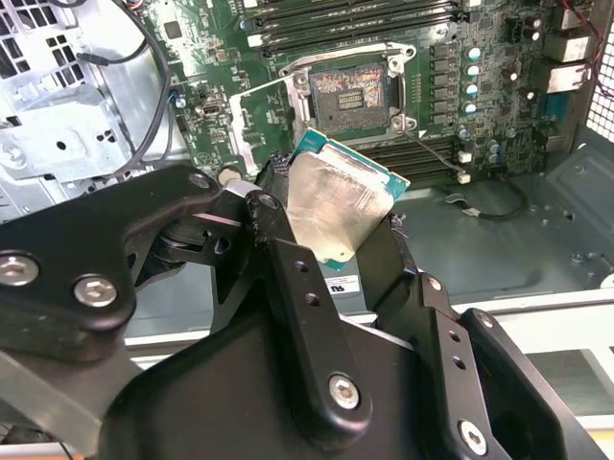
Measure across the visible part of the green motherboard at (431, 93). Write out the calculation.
Physical span ≈ 30.2 cm
Edge pixels: (176, 93), (573, 93)
Span in the image = 573 - 176 = 397 px
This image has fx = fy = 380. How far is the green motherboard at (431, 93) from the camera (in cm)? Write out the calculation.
Distance = focal length · physical span / span in the image = 380 · 30.2 / 397 = 28.9 cm
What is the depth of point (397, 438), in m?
0.067
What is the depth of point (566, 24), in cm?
25.1
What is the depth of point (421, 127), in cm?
31.2
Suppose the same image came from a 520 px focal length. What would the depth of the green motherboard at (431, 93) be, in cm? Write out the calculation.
Distance = focal length · physical span / span in the image = 520 · 30.2 / 397 = 39.6 cm
